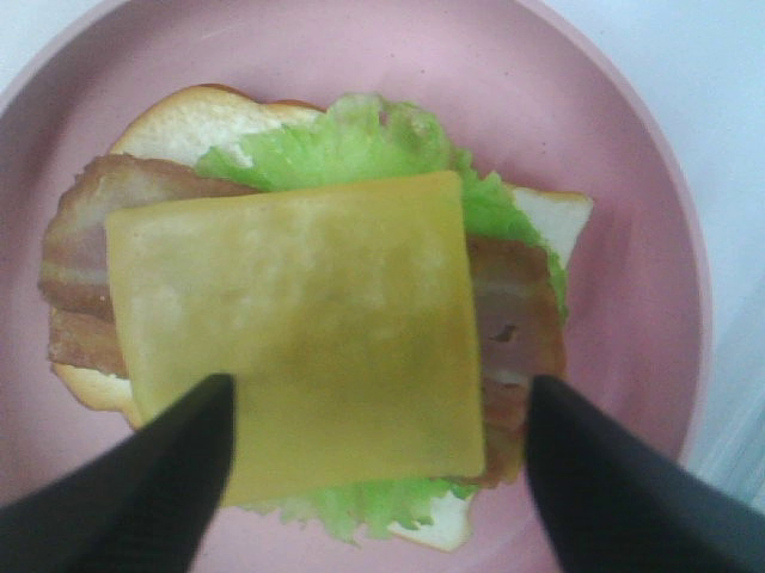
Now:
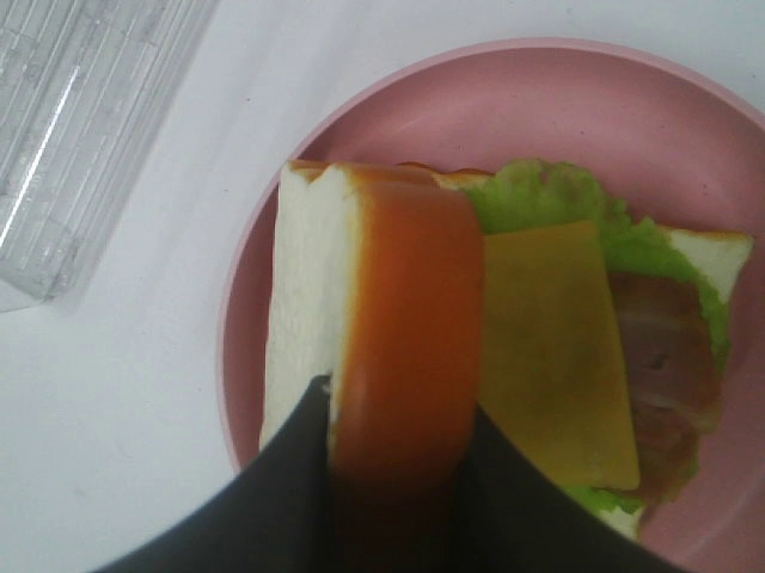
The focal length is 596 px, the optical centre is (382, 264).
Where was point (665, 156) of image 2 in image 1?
[510, 105]
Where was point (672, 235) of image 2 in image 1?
[516, 194]
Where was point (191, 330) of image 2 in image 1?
out of view
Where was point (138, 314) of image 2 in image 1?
out of view
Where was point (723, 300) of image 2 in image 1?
[563, 265]
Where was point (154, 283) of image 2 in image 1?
out of view
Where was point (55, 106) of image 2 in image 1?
out of view
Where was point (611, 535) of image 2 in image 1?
on the gripper
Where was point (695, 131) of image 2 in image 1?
[543, 77]
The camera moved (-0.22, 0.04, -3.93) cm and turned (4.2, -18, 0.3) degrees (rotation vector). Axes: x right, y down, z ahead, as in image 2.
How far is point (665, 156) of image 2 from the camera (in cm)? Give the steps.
In image 1: (510, 105)
Lens distortion: small
Without the rotation = (510, 105) rotated by (-4.2, 18, -0.3) degrees = (722, 133)
Shift in x = 722 - 665 = 57 px
Pixels from centre = 722 - 382 = 340 px
Depth = (focal length · move right - pixels from centre · move ahead) / shift = (596 · (-0.22) - 340 · (-3.93)) / 57 = (-131.12 - (-1336.2)) / 57 = 1205.08 / 57 = 21.1 cm
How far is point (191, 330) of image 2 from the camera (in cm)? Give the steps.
In image 1: out of view, so can't triangulate
Depth ≈ 25.3 cm
